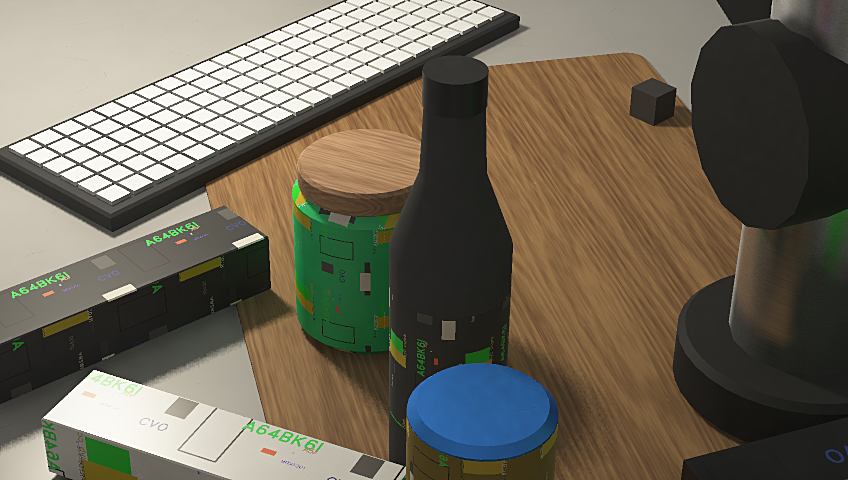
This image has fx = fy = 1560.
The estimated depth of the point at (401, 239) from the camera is 0.740 meters.
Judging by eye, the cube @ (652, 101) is 1.146 meters from the camera.
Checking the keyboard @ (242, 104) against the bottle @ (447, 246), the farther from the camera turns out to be the keyboard.
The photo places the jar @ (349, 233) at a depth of 0.860 meters.
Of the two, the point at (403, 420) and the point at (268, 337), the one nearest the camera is the point at (403, 420).
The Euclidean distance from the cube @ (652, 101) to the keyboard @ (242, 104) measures 0.301 meters.
